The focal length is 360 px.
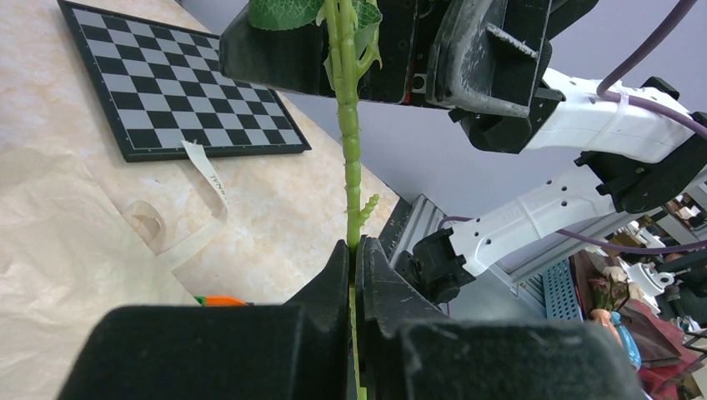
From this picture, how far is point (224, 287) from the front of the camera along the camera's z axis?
17.35 inches

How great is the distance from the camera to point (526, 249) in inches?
30.72

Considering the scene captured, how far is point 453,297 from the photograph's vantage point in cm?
51.0

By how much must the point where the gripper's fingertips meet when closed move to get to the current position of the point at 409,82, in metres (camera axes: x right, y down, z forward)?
(0.025, -0.077, 0.027)

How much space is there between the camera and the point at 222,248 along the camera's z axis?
1.551 ft

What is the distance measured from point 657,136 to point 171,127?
23.24 inches

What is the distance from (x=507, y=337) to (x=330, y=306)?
0.053 metres

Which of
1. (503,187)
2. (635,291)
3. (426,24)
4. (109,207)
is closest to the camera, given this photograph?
(426,24)

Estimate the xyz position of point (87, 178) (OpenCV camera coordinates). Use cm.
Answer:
(-27.0, -2.1, 35.5)

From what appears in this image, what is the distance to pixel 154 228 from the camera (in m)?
0.435

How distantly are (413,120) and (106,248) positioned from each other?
59.6 cm

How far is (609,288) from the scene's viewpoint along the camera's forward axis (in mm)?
835

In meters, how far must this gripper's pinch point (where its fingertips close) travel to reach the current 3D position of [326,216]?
0.479

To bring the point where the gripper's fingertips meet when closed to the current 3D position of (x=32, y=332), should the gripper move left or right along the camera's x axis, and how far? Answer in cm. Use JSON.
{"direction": "left", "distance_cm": 26.7}

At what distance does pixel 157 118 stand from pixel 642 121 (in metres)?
0.584

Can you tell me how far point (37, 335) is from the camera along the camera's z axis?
292 mm

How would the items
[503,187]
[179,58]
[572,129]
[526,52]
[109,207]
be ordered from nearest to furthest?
[526,52], [572,129], [109,207], [179,58], [503,187]

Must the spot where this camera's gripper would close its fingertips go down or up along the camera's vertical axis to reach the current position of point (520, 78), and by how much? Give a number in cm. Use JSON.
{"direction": "up", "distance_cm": 7.0}

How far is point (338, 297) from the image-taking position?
8.6 cm

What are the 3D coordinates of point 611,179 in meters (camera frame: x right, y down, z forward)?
(0.295, -0.024, 0.417)

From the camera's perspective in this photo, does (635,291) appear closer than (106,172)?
No

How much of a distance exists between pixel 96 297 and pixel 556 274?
88.7cm

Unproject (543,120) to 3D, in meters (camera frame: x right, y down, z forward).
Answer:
(0.149, -0.065, 0.290)

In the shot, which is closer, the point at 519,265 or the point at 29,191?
the point at 29,191

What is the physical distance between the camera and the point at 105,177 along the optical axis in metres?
0.438

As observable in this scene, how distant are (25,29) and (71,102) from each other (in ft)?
0.463

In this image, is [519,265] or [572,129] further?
[519,265]
